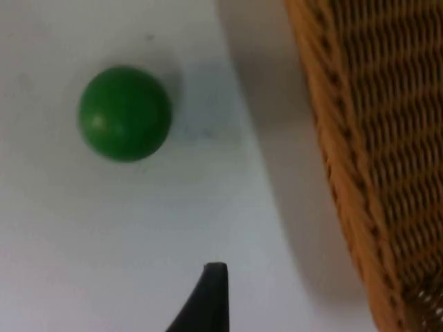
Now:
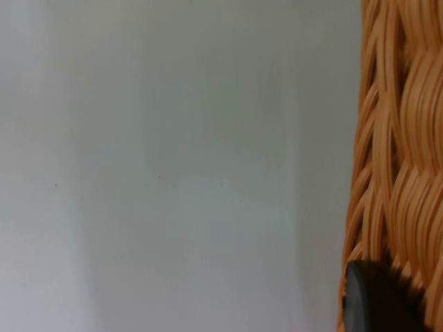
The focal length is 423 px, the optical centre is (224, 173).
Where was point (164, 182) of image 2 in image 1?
out of view
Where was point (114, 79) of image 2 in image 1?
[72, 268]
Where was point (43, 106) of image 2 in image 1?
[15, 304]
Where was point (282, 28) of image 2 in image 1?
[221, 186]
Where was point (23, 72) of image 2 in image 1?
out of view
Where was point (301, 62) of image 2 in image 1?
[246, 209]
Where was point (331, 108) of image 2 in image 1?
[285, 242]
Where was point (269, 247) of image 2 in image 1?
out of view
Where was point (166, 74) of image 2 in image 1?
[118, 252]
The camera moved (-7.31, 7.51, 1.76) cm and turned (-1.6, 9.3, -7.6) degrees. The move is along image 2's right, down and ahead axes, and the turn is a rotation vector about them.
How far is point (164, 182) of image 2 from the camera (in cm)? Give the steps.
In image 1: out of view, so can't triangulate
Depth ≈ 21.4 cm
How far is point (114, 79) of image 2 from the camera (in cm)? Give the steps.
In image 1: (72, 268)
Lens distortion: small
Without the rotation = (72, 268) rotated by (1.6, -9.3, 7.6) degrees = (-22, 235)
Disparity in y = 235 - 79 = 156 px
Pixels from centre = 235 - 173 = 62 px
Depth = (focal length · move down - pixels from centre · move ahead) / disparity = (423 · 7.51 - 62 · 1.76) / 156 = (3176.73 - 109.12) / 156 = 3067.61 / 156 = 19.7 cm
